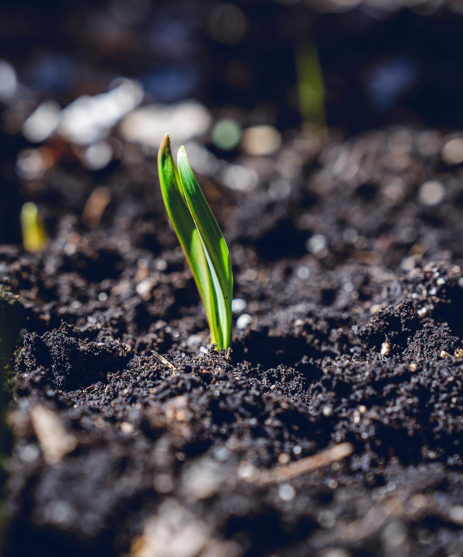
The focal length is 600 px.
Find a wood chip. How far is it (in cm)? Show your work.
Position in the image: (302, 465)
Endpoints: (248, 481), (353, 448)
Size in pixels = √((353 - 248)² + (481 - 448)²) = 110 px
Real size ≈ 2.8 cm
Distance = focal length · real size / size in pixels = 600 · 2.8 / 110 = 15.3 cm
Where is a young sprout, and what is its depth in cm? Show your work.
Position in the image: (199, 240)
Endpoints: (166, 137), (227, 347)
Size in pixels = √((227 - 166)² + (347 - 137)²) = 219 px
Real size ≈ 6.3 cm
Distance = focal length · real size / size in pixels = 600 · 6.3 / 219 = 17.3 cm
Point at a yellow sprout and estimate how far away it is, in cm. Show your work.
Position in the image: (32, 228)
Endpoints: (28, 201), (37, 251)
Size in pixels = √((37 - 28)² + (251 - 201)²) = 51 px
Real size ≈ 2.1 cm
Distance = focal length · real size / size in pixels = 600 · 2.1 / 51 = 24.7 cm
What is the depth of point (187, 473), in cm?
14.5
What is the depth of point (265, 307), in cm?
22.2
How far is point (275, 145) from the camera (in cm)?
34.1
